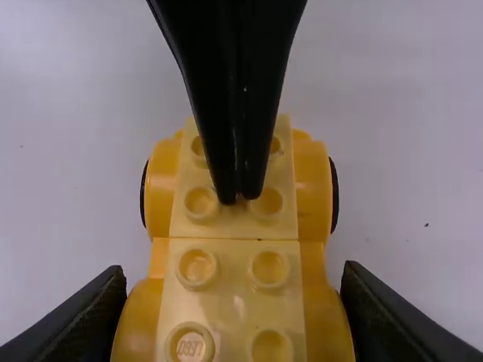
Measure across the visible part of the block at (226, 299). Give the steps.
Physical size ≈ 3.0 cm
Edges: (161, 299), (301, 301)
Size in the image = √((301 − 161)² + (301 − 299)²) = 140 px
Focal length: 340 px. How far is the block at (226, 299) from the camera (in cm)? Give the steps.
Distance from the camera = focal length × physical size ÷ size in the image = 340 × 3.0 ÷ 140 = 7.3 cm
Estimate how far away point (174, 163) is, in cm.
9.8
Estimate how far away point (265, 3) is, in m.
0.054
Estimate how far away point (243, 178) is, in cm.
7.3
